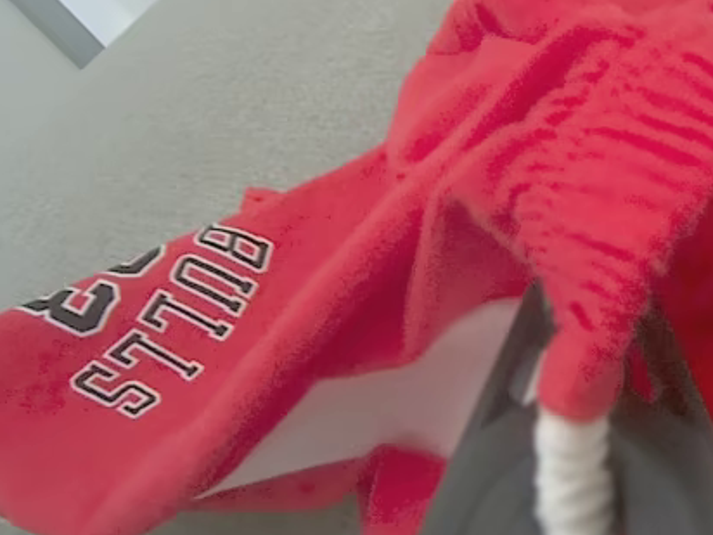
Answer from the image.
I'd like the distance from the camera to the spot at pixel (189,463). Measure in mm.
206
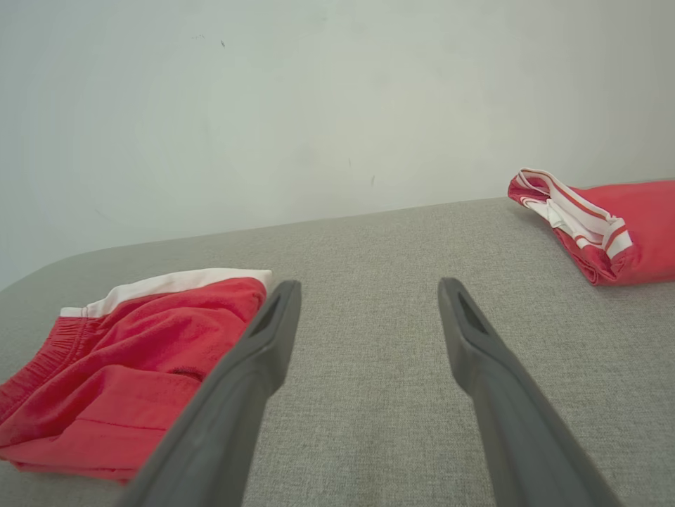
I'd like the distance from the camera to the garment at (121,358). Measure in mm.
230
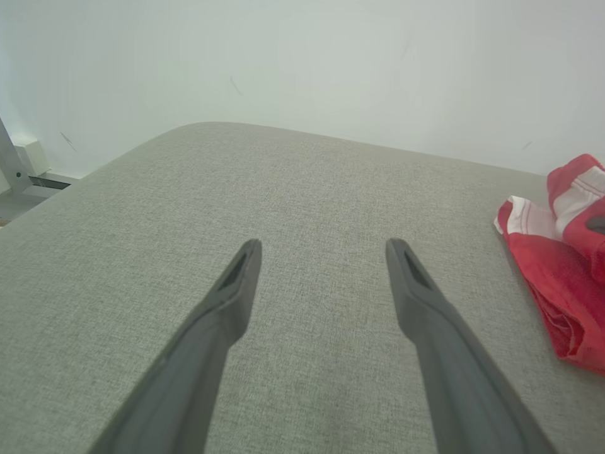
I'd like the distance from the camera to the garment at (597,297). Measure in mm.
195
